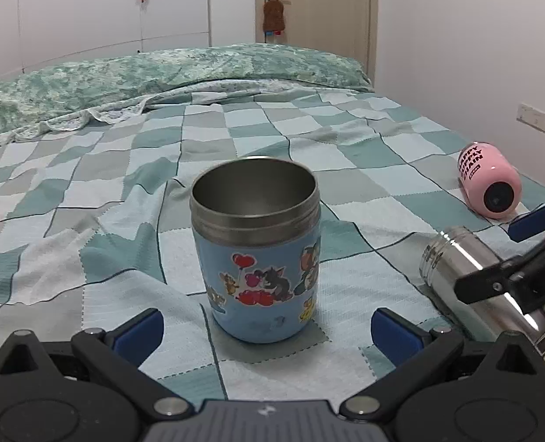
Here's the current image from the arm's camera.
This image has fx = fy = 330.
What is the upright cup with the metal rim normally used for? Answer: It is normally used for holding drinks.
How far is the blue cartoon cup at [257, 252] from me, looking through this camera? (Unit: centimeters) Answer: Approximately 17.1 centimetres.
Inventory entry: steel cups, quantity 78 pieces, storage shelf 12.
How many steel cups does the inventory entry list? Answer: The inventory entry lists 78 pieces.
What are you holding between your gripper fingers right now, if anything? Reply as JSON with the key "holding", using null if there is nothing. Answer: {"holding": null}
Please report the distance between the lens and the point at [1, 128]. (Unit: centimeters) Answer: 73.9 centimetres or so.
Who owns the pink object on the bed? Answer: I can't tell from the photo who owns the pink object.
